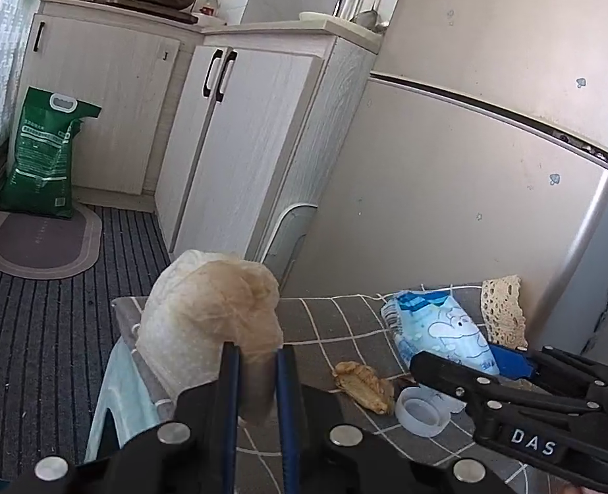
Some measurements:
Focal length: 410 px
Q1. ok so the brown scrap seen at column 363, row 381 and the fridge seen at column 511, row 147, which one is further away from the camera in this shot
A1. fridge

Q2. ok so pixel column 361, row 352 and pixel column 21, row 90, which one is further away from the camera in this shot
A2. pixel column 21, row 90

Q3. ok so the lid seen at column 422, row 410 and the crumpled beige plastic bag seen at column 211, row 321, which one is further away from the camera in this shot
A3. lid

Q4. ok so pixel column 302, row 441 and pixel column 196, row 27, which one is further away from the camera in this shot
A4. pixel column 196, row 27

